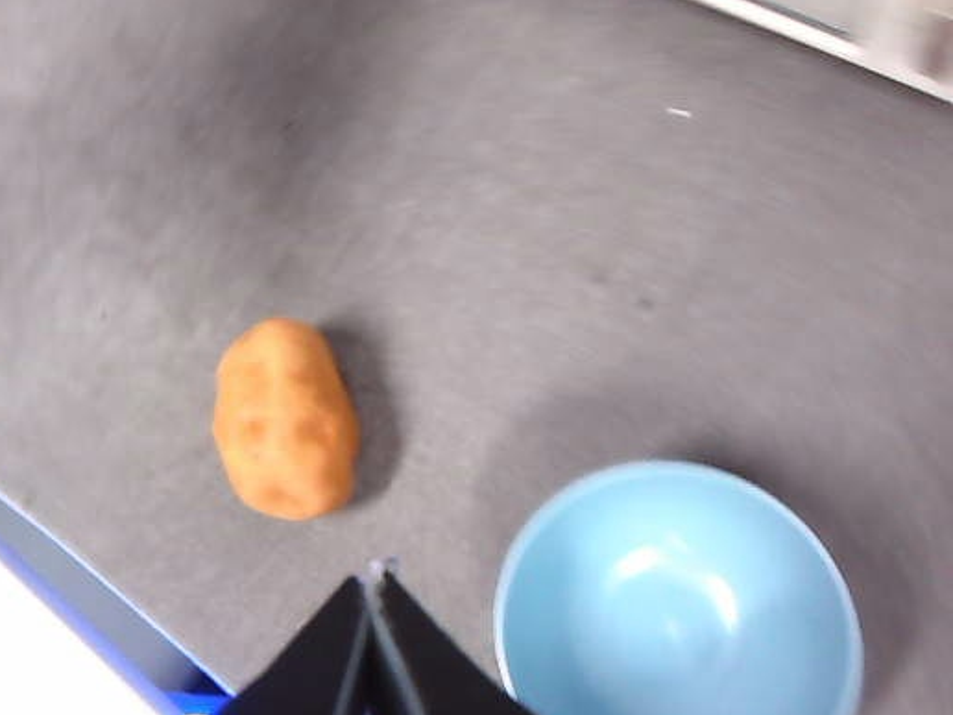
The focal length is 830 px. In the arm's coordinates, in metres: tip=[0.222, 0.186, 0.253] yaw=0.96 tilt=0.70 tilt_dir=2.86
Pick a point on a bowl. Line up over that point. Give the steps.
Bowl: pixel (678, 616)
Going straight down, the gripper lands at: (506, 645)
Gap right in the picture ≈ 0.066 m
Gap up in the picture ≈ 0.013 m
Picture right, in the arm's axes = (cos(yaw), sin(yaw)) = (cos(0.96), sin(0.96)) = (0.574, 0.819)
Picture up, in the arm's axes = (-sin(yaw), cos(yaw)) = (-0.819, 0.574)
Move = gap right * picture right + gap up * picture up = 0.066 * (0.574, 0.819) + 0.013 * (-0.819, 0.574) = (0.027, 0.062) m
Goal = tip + move = (0.222, 0.186) + (0.027, 0.062) = (0.249, 0.248) m
Length of the move = sqrt(0.027^2 + 0.062^2) = 0.068 m
Lined up before the move (within 0.02 m)? 0.068 >= 0.02, so no
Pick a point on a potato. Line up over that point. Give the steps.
Potato: pixel (287, 420)
Going straight down, the gripper lands at: (506, 645)
Gap right in the picture ≈ -0.091 m
Gap up in the picture ≈ 0.095 m
Picture right, in the arm's axes = (cos(yaw), sin(yaw)) = (cos(0.96), sin(0.96)) = (0.574, 0.819)
Picture up, in the arm's axes = (-sin(yaw), cos(yaw)) = (-0.819, 0.574)
Move = gap right * picture right + gap up * picture up = -0.091 * (0.574, 0.819) + 0.095 * (-0.819, 0.574) = (-0.130, -0.020) m
Goal = tip + move = (0.222, 0.186) + (-0.130, -0.020) = (0.092, 0.166) m
Length of the move = sqrt((-0.130)^2 + (-0.020)^2) = 0.132 m
Lined up before the move (within 0.02 m)? 0.132 >= 0.02, so no
